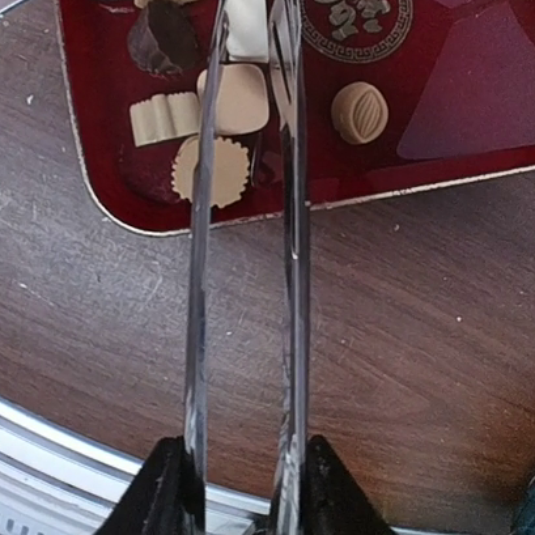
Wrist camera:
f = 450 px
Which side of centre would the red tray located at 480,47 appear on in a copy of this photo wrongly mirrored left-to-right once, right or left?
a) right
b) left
b)

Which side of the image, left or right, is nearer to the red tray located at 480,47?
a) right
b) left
a)

